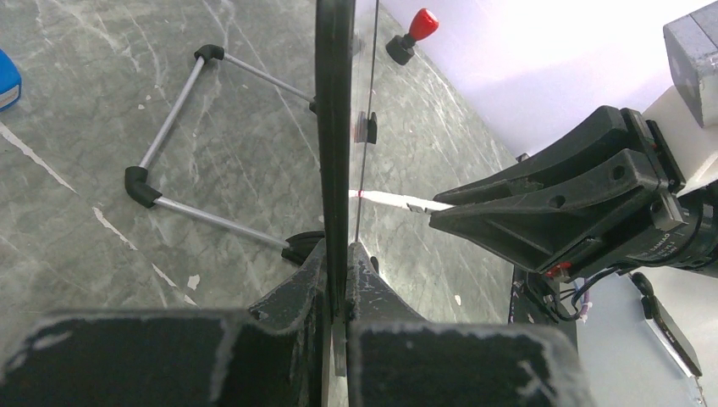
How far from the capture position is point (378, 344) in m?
0.033

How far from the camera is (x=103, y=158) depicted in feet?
0.668

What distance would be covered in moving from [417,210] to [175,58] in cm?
21.3

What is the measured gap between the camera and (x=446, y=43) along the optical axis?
2.241ft

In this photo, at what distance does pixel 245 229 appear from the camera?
0.236 m

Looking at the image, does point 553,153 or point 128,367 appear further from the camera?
point 553,153

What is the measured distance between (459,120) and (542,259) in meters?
0.394

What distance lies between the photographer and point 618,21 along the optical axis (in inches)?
22.45

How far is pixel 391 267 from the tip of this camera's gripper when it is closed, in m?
0.171

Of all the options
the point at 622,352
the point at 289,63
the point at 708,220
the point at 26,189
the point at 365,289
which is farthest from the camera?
the point at 622,352

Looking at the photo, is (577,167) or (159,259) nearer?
(159,259)

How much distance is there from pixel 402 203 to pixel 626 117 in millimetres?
139

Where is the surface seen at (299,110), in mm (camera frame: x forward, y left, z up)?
(338, 54, 88)

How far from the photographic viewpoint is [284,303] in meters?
0.084

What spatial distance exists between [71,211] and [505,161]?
2.015 ft

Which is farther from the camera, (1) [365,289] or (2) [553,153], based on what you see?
(2) [553,153]

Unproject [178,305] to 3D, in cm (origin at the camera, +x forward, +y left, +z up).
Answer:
(19.2, 9.5, -5.2)

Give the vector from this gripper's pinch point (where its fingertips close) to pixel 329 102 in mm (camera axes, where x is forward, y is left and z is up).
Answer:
(-84, -1, 36)

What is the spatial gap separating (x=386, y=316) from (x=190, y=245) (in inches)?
6.71

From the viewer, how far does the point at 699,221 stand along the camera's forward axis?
0.205 meters

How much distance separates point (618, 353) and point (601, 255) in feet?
1.466

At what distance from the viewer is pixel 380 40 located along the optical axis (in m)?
0.548

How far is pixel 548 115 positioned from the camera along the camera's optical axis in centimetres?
68.0

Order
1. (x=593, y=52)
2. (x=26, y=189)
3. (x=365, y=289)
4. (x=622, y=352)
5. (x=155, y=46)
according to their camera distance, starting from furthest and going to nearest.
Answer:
(x=593, y=52) → (x=622, y=352) → (x=155, y=46) → (x=26, y=189) → (x=365, y=289)

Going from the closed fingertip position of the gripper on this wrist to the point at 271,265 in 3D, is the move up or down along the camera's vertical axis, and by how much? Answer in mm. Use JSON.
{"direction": "down", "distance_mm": 22}

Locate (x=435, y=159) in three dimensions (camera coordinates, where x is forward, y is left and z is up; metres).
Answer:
(0.467, -0.099, 0.059)

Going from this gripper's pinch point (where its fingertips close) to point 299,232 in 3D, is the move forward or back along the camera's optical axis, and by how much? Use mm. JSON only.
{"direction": "forward", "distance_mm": 118}
